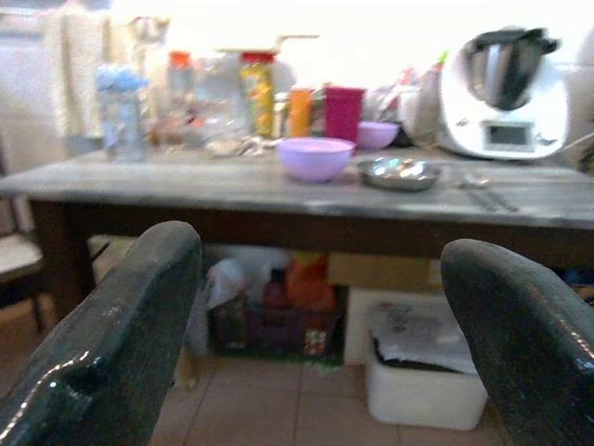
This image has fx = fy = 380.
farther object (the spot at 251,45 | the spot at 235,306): the spot at 235,306
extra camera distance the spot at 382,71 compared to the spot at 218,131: 20.1 cm
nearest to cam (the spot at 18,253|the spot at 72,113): the spot at 18,253
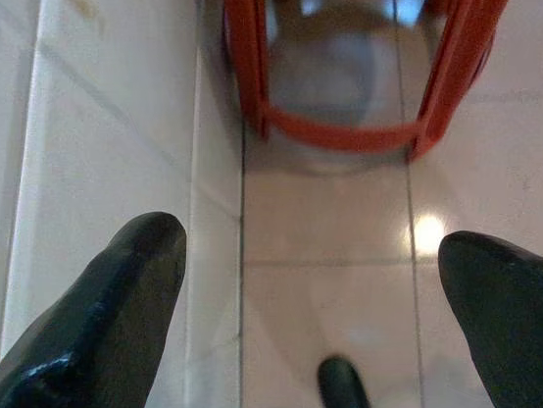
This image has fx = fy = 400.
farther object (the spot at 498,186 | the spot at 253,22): the spot at 498,186
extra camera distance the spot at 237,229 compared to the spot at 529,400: 62.0 cm
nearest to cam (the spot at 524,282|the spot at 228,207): the spot at 524,282
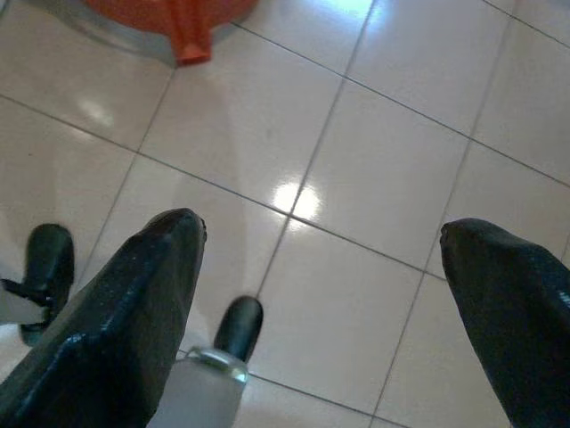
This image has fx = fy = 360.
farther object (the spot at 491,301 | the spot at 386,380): the spot at 386,380
